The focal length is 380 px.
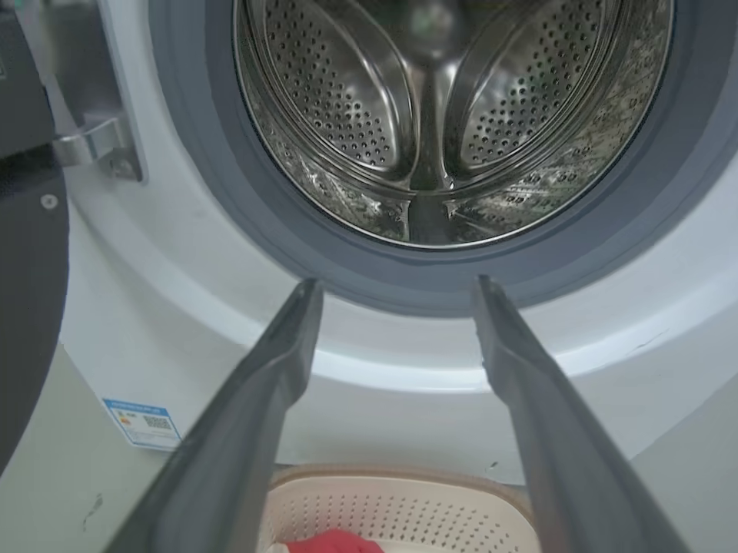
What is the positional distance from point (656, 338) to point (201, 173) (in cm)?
36.7

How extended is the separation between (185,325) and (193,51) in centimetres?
21.0

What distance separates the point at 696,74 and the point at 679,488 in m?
0.62

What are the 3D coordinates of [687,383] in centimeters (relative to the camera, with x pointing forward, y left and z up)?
(32.4, -29.6, -10.1)

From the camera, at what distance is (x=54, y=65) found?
21.1cm

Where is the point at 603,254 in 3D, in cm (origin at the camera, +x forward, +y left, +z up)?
(26.5, -17.2, 1.6)

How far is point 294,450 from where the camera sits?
0.47 metres

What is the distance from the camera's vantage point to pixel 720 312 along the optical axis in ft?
0.86

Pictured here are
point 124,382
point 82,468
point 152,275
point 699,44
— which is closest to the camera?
point 699,44

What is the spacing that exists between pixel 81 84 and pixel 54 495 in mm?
511

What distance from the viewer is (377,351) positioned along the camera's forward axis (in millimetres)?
357

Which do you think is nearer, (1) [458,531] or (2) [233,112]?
(2) [233,112]

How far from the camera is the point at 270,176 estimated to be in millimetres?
323

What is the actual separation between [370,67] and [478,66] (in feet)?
0.51

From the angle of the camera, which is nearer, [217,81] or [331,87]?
[217,81]

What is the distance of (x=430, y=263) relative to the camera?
352mm

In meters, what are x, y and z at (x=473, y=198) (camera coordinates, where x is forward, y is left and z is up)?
(0.623, -0.174, 0.131)

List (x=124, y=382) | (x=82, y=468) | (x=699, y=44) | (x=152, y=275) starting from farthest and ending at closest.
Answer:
(x=82, y=468), (x=124, y=382), (x=152, y=275), (x=699, y=44)

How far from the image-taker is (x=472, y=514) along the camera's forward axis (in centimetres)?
40.4

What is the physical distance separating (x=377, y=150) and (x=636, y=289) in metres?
0.46

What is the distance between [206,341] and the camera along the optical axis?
0.34 m

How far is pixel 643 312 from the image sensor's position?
294 millimetres
